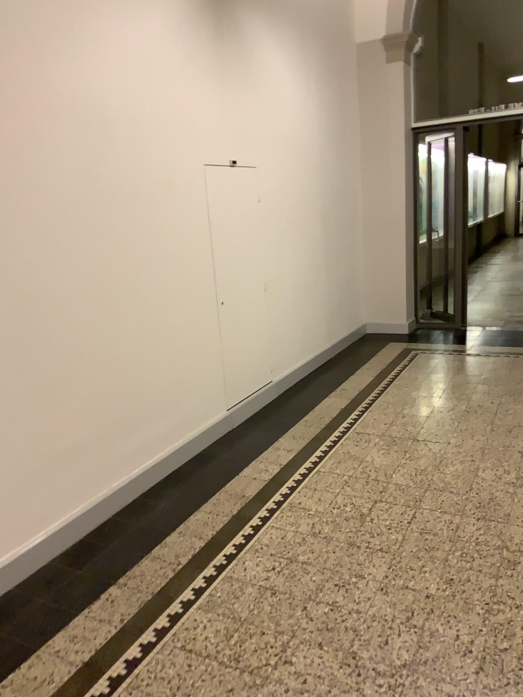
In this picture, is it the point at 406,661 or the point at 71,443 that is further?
the point at 71,443

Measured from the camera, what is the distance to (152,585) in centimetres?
232

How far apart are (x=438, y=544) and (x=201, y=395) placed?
175 cm

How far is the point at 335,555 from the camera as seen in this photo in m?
2.44

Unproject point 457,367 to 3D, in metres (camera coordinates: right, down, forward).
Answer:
(1.65, 0.22, 4.82)

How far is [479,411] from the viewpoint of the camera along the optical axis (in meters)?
3.89

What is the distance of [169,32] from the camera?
10.5 feet

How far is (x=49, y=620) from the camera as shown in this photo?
216 centimetres

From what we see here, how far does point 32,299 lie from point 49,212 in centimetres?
39

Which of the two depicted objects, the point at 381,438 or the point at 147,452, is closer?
the point at 147,452

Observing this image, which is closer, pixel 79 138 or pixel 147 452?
pixel 79 138

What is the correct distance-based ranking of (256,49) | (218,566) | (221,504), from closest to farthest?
(218,566) < (221,504) < (256,49)

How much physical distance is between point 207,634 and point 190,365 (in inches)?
70.2

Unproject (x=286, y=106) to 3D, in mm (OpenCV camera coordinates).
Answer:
(203, -1854, 4562)

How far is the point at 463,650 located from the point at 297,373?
3136 millimetres

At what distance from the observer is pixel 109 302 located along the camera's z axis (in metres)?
2.89

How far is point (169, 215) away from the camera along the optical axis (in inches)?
130

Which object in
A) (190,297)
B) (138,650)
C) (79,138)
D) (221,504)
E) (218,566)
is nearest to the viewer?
(138,650)

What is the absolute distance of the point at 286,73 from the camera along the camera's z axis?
456cm

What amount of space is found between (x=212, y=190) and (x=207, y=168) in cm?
14

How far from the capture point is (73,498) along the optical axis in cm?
273

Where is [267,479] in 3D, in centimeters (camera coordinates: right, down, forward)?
(4, 76, 316)

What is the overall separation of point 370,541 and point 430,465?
83 cm
